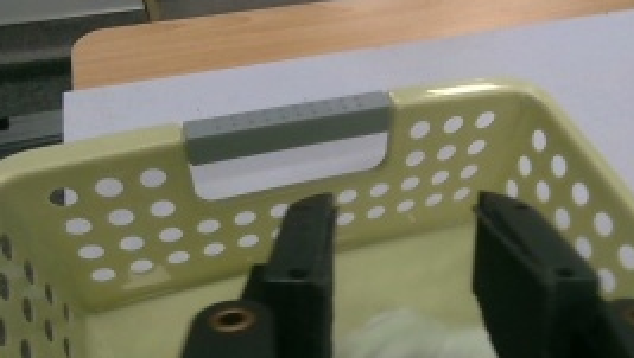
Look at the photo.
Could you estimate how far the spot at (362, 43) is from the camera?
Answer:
around 15.7 in
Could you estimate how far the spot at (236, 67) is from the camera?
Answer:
around 14.8 in
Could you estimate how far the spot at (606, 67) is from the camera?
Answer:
around 14.1 in
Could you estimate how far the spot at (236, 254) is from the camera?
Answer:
around 9.1 in
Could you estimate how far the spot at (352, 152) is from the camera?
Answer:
around 11.6 in
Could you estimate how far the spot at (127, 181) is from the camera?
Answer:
around 7.4 in
